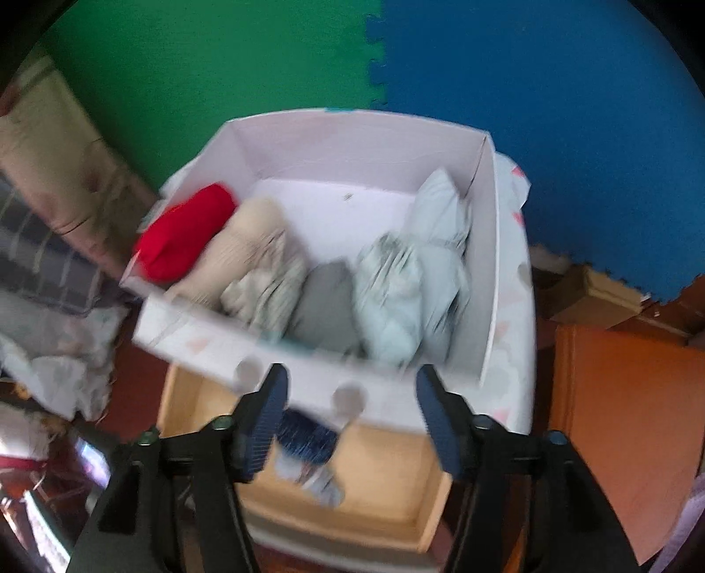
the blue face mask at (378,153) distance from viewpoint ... can't see any blue face mask
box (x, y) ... (361,137)
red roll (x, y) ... (187,232)
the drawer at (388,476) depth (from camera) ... 317 mm
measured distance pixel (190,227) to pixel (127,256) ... 529 mm
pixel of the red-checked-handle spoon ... no red-checked-handle spoon in this image
